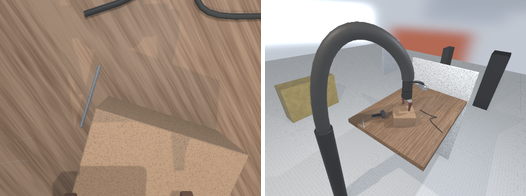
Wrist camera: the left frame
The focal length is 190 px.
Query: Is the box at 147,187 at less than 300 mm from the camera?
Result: Yep
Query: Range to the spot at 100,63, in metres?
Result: From the lens, the spot at 100,63 is about 0.194 m away.
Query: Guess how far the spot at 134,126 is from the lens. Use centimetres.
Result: In this image, the depth of the spot at 134,126 is roughly 13.7 cm.
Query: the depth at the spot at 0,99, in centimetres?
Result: The camera is separated from the spot at 0,99 by 20.4 cm.
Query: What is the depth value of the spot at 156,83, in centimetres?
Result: The spot at 156,83 has a depth from the camera of 19.5 cm.
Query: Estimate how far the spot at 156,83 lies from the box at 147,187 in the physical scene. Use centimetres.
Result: As the crow flies, the box at 147,187 to the spot at 156,83 is 10.0 cm.
